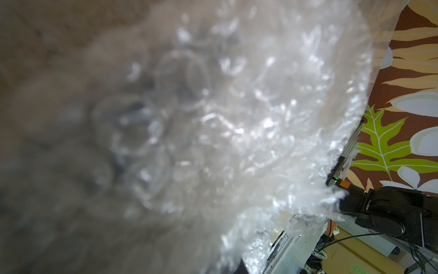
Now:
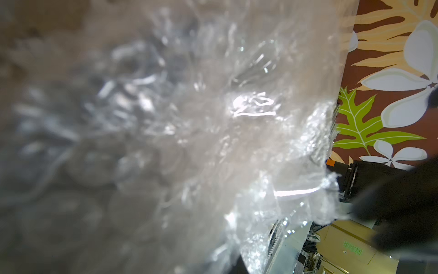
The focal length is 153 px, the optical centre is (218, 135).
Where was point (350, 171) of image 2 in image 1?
[365, 195]
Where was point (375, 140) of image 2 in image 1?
[400, 165]
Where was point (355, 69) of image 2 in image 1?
[386, 87]
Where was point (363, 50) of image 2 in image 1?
[397, 68]
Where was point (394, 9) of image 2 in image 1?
out of view
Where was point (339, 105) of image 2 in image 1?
[363, 123]
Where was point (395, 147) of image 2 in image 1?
[422, 176]
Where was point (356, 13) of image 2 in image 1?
[395, 28]
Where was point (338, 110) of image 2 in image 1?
[361, 128]
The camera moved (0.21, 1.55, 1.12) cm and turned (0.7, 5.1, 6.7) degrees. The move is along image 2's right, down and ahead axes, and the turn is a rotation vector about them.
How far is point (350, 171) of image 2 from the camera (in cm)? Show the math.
In image 1: (365, 195)
Lens distortion: small
Without the rotation = (365, 195) rotated by (-0.7, -5.1, -6.7) degrees = (347, 177)
Parallax in y = 177 - 171 = 6 px, too small to triangulate
Estimated depth: about 32.6 cm
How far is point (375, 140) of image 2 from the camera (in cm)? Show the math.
In image 1: (400, 165)
Lens distortion: small
Without the rotation = (400, 165) rotated by (-0.7, -5.1, -6.7) degrees = (372, 145)
Parallax in y = 145 - 140 = 5 px, too small to triangulate
Estimated depth: about 51.6 cm
